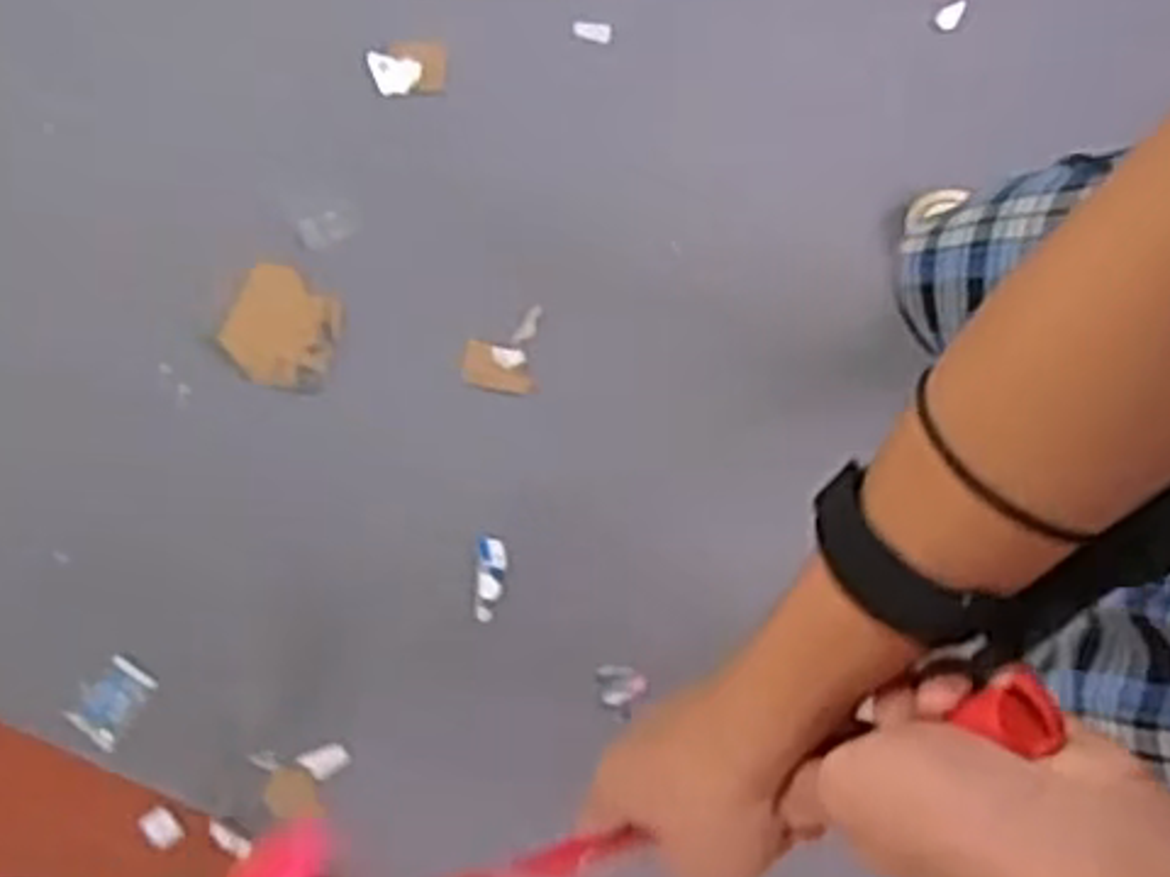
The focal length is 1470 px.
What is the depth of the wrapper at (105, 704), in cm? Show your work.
Edges: (137, 662), (83, 737)
True span ≈ 9.2 cm
Apparent span = √((137 − 83)² + (737 − 662)²) = 92 px
Distance = focal length × true span / apparent span = 1470 × 9.2 / 92 = 147.0 cm
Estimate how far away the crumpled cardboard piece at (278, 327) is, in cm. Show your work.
Edges: (307, 278), (252, 382)
True span ≈ 12.1 cm
Apparent span = √((307 − 252)² + (382 − 278)²) = 118 px
Distance = focal length × true span / apparent span = 1470 × 12.1 / 118 = 150.7 cm
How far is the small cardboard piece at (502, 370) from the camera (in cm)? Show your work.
Edges: (461, 364), (533, 378)
True span ≈ 7.6 cm
Apparent span = √((533 − 461)² + (378 − 364)²) = 73 px
Distance = focal length × true span / apparent span = 1470 × 7.6 / 73 = 153.0 cm
